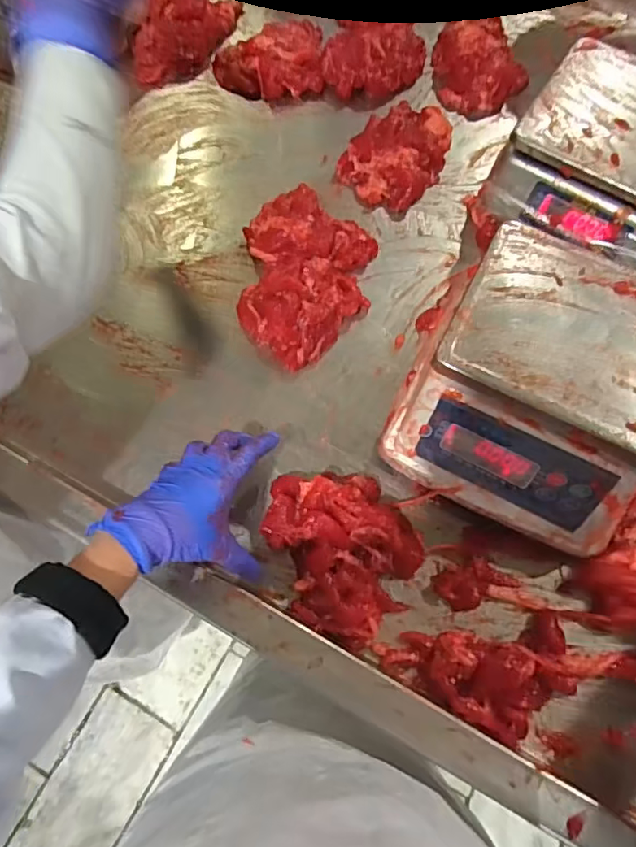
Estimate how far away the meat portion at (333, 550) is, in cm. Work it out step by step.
Edge pixels: (351, 475), (351, 650)
True size ≈ 17.0 cm
Apparent size = 650 - 475 = 175 px
Focal length ≈ 550 px
Depth = focal length · true size / apparent size = 550 · 17.0 / 175 = 53.4 cm
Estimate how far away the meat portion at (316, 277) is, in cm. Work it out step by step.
Edge pixels: (354, 221), (249, 340)
True size ≈ 18.6 cm
Apparent size = √((354 - 249)² + (340 - 221)²) = 159 px
Depth = focal length · true size / apparent size = 550 · 18.6 / 159 = 64.3 cm
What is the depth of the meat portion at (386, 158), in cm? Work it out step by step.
Edge pixels: (440, 109), (356, 200)
True size ≈ 16.4 cm
Apparent size = √((440 - 356)² + (200 - 109)²) = 124 px
Depth = focal length · true size / apparent size = 550 · 16.4 / 124 = 72.7 cm
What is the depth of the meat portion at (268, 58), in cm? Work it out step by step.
Edge pixels: (212, 62), (321, 62)
True size ≈ 15.8 cm
Apparent size = 321 - 212 = 109 px
Depth = focal length · true size / apparent size = 550 · 15.8 / 109 = 79.7 cm
